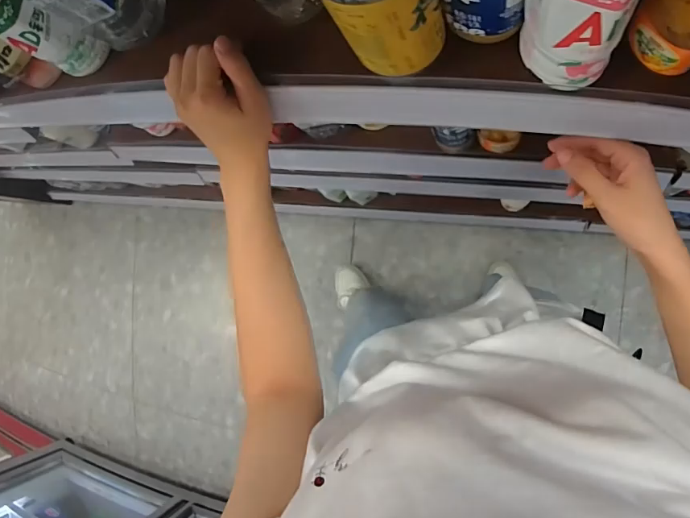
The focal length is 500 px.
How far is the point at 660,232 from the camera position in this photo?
1.035ft

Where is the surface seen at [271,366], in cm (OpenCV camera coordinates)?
(-6.3, 9.0, 40.9)

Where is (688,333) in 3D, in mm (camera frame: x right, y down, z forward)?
(274, 69, 329)

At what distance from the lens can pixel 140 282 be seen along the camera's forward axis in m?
1.779

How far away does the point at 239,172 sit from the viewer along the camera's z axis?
397 mm

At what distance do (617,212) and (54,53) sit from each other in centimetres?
50.1

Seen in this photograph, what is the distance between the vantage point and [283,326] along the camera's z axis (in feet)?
1.369

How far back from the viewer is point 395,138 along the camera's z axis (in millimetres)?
653

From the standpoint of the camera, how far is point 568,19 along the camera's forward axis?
0.223 m

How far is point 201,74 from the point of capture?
34.3 cm

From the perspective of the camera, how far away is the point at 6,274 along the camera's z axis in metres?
2.134

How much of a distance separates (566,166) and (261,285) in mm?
266

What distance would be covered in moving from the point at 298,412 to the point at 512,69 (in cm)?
30.8

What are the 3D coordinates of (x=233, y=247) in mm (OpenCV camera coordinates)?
(-95, -8, 419)

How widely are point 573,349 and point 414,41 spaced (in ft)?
0.840

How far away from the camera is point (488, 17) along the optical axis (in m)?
0.279
